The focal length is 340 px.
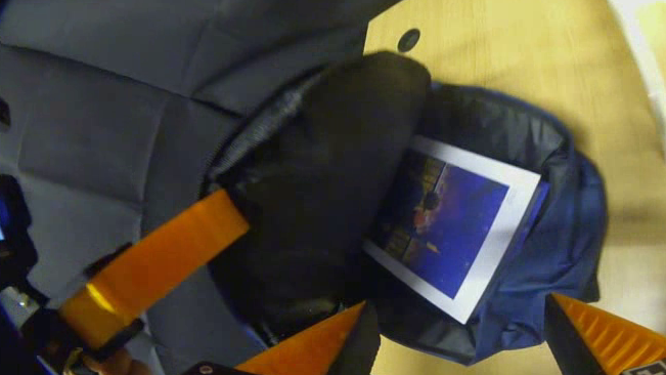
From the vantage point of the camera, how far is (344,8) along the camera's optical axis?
1.666 feet

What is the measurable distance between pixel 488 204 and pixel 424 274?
0.12 meters

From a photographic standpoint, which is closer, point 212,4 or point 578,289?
point 578,289

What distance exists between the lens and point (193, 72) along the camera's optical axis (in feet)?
1.83

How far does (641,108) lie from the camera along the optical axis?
0.18m

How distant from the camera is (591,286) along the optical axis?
0.21 m

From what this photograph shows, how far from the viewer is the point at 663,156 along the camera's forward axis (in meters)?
0.17

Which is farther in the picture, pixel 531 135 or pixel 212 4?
pixel 212 4

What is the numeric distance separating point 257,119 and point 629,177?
0.30m

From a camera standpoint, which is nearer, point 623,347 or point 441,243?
point 623,347

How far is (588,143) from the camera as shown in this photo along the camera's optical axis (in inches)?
9.17

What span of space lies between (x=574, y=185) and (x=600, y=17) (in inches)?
8.89

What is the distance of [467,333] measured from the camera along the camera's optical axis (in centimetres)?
30.0

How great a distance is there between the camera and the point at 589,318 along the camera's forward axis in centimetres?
9.0

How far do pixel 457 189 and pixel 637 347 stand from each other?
0.893 ft

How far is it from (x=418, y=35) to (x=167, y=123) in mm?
561

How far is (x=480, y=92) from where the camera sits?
10.72 inches

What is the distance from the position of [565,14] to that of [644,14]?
0.331ft

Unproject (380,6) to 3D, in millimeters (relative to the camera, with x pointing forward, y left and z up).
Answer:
(546, -64, 394)

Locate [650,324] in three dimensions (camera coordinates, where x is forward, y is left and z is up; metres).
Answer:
(0.156, -0.249, -0.147)

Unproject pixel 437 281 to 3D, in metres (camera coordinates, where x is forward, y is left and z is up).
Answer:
(0.334, -0.108, -0.118)

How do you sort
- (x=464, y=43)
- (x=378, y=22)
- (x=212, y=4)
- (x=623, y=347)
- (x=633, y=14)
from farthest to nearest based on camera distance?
(x=378, y=22) → (x=212, y=4) → (x=464, y=43) → (x=633, y=14) → (x=623, y=347)

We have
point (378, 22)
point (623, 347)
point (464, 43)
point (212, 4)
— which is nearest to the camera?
point (623, 347)
